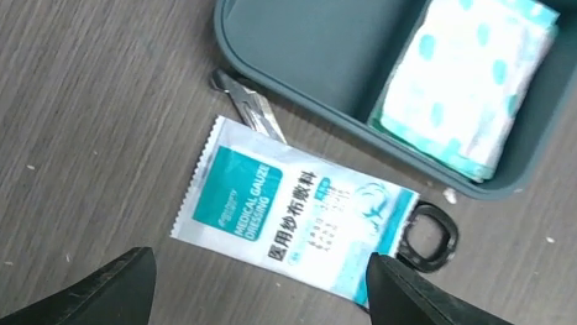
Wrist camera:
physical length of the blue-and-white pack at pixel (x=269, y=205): 3.9 in
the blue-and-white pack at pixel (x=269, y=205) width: 2.2 in
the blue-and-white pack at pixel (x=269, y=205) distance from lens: 8.7 in
